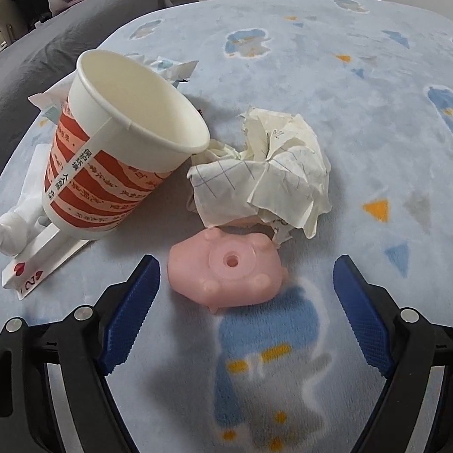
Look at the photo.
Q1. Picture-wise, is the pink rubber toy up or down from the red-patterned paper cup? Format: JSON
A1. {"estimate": "down"}

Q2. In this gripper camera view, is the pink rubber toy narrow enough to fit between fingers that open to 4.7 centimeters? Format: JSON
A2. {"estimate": true}

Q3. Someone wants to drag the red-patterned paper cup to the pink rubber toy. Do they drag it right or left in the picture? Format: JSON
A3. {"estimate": "right"}

